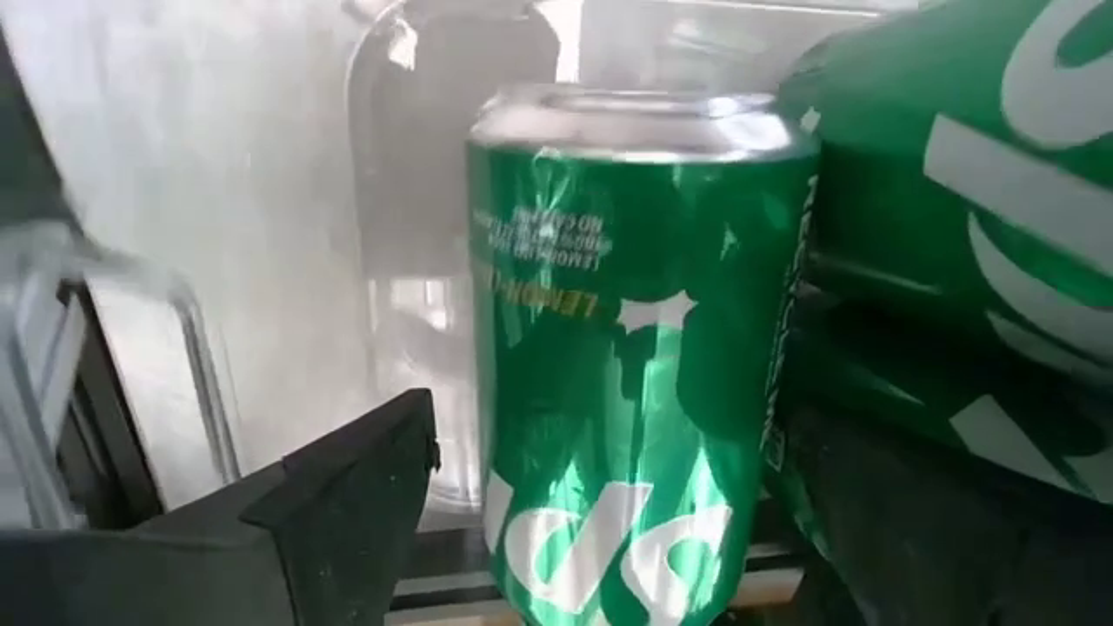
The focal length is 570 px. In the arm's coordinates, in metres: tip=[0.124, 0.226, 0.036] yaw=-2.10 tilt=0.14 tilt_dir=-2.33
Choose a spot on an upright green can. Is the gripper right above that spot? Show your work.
Upright green can: at (635, 350)
Where the gripper would land: (622, 410)
Gap right in the picture ≈ -0.005 m (measured parallel to the ground, though from here the point appears right of the landing spot)
Gap up in the picture ≈ 0.027 m
Picture right, in the arm's axes = (cos(yaw), sin(yaw)) = (cos(-2.10), sin(-2.10)) = (-0.505, -0.863)
Picture up, in the arm's axes = (-sin(yaw), cos(yaw)) = (0.863, -0.505)
Move = gap right × picture right + gap up × picture up = -0.005 × (-0.505, -0.863) + 0.027 × (0.863, -0.505) = (0.026, -0.009) m
Target = tip + move = (0.124, 0.226) + (0.026, -0.009) = (0.150, 0.217) m
Length of the move = √(0.026² + (-0.009)²) = 0.028 m
Lined up (within 0.02 m)? 0.028 ≥ 0.02, so no
